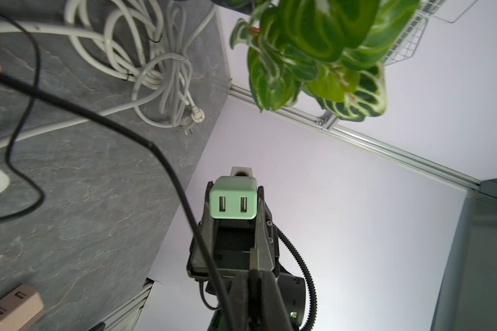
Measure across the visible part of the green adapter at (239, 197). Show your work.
Physical size ≈ 3.8 cm
Opposite edges: (209, 197), (257, 197)
Apparent size = 257 - 209 = 48 px
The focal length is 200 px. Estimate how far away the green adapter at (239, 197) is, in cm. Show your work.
Depth = focal length * physical size / apparent size = 200 * 3.8 / 48 = 15.8 cm
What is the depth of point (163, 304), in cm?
67.2
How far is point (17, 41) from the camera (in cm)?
16.8
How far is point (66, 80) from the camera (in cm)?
21.3
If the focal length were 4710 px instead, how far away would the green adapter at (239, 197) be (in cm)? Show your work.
Depth = focal length * physical size / apparent size = 4710 * 3.8 / 48 = 372.9 cm
